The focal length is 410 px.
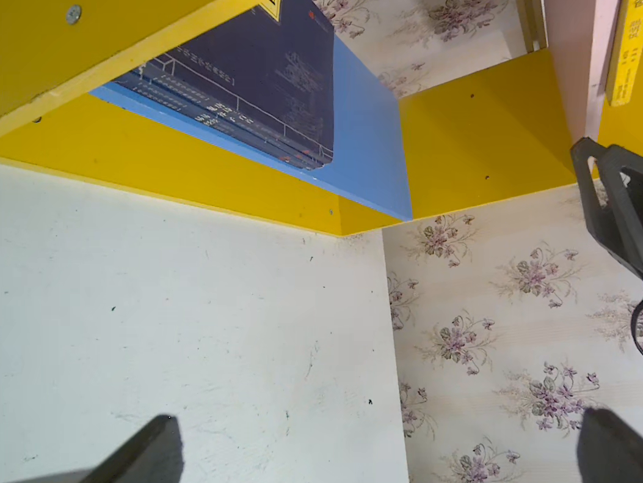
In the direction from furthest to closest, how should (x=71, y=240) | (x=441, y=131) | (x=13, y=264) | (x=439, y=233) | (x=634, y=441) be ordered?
(x=439, y=233), (x=441, y=131), (x=71, y=240), (x=13, y=264), (x=634, y=441)

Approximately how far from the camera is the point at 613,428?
0.258 ft

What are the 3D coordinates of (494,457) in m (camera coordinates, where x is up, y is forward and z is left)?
(-0.396, 0.811, -0.347)

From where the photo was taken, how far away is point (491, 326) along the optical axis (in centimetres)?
83.3

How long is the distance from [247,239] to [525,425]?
644mm

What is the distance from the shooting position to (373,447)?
2.342 feet

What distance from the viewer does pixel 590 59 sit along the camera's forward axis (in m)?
0.235

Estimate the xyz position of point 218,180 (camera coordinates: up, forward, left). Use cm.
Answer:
(6.8, 49.4, 11.5)

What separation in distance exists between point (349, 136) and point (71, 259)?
298 millimetres

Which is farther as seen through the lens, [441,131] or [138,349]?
[441,131]

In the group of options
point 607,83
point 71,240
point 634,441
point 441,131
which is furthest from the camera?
point 441,131

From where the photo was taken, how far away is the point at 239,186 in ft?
1.711

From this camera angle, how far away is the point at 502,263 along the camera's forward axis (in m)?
0.829

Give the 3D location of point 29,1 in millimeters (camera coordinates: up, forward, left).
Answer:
(140, 271, 177)

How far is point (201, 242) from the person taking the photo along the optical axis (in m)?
0.473

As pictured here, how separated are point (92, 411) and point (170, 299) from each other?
0.104m

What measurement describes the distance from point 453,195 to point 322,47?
33.0cm

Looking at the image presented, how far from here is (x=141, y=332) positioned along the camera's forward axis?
405 mm

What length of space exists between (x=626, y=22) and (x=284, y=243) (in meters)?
0.470

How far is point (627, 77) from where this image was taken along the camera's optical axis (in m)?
0.246

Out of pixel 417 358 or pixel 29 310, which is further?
pixel 417 358

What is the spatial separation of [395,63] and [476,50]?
0.457ft

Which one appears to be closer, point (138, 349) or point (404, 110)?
point (138, 349)
